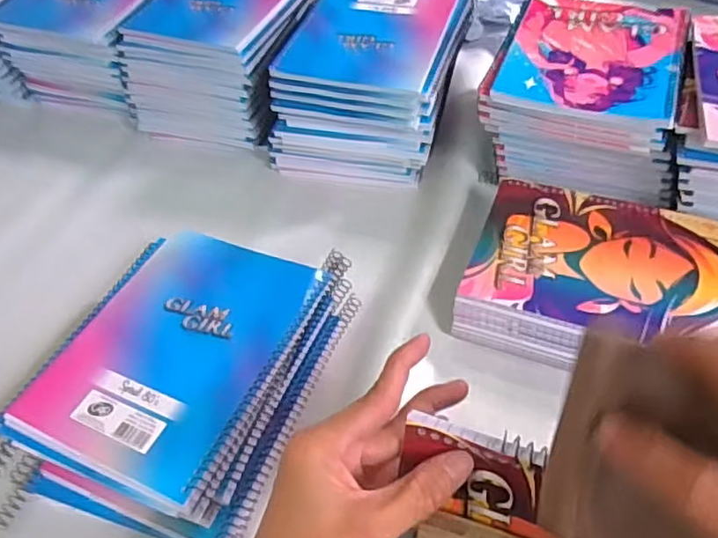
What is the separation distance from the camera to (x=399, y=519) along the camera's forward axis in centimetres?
28.2

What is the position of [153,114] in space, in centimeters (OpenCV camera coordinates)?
(-23.8, -17.9, 72.7)

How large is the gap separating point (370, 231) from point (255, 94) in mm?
198

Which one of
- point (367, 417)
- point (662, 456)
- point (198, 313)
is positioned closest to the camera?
point (662, 456)

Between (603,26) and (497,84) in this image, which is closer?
(497,84)

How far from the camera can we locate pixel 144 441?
39.7 centimetres

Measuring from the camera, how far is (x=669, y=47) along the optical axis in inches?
23.91

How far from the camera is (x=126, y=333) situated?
0.46 m

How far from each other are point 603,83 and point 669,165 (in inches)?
3.59

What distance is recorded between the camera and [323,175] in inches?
26.79

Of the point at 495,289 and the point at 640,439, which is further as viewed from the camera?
the point at 495,289

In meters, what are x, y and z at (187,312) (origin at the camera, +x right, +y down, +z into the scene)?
(-0.128, 0.032, 0.471)

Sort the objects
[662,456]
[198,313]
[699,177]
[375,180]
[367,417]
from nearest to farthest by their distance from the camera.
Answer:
[662,456] < [367,417] < [198,313] < [699,177] < [375,180]

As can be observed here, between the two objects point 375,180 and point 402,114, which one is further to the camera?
point 375,180

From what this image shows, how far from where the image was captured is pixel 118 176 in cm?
68.9

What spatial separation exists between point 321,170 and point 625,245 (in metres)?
0.31

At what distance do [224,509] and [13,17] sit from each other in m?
0.63

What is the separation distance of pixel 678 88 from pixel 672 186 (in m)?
0.08

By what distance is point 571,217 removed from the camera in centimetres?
55.9

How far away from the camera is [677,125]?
21.51 inches

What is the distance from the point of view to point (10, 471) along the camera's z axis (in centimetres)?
42.8

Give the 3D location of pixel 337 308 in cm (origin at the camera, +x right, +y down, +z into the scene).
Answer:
(-1.8, 3.2, 52.2)

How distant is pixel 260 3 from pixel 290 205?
0.804 feet
